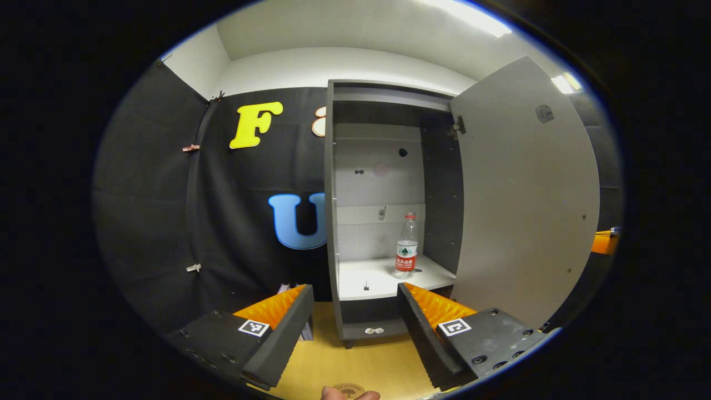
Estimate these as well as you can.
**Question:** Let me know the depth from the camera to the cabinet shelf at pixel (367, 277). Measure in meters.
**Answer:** 0.503 meters

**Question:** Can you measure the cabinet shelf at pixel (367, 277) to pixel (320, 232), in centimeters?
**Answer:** 37.7 centimeters

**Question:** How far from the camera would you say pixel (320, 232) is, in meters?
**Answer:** 0.806 meters

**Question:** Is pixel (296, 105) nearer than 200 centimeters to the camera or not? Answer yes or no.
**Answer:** Yes

